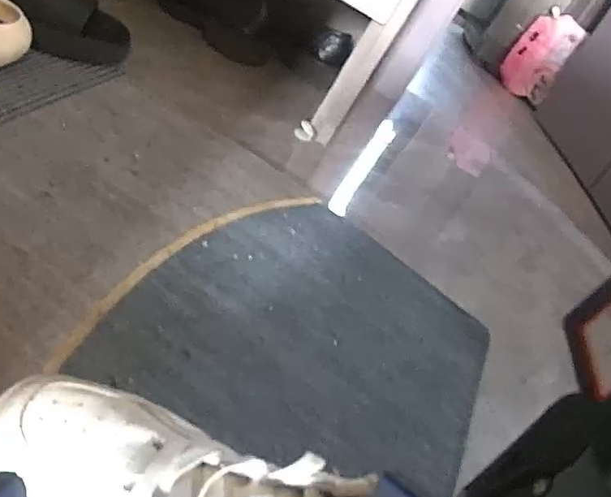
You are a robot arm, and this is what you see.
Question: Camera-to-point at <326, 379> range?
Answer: Measured from the camera, the point at <326, 379> is 17.8 inches away.

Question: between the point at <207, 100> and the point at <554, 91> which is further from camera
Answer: Comparing the point at <207, 100> with the point at <554, 91>, the object at greater depth is the point at <554, 91>.

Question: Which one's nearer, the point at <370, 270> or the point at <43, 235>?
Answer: In the depth comparison of the point at <370, 270> and the point at <43, 235>, the closer one is the point at <43, 235>.

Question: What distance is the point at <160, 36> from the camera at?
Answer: The picture puts the point at <160, 36> at a depth of 30.9 inches.

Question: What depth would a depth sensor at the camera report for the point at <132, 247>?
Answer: Along the camera's viewing axis, the point at <132, 247> is 17.9 inches out.

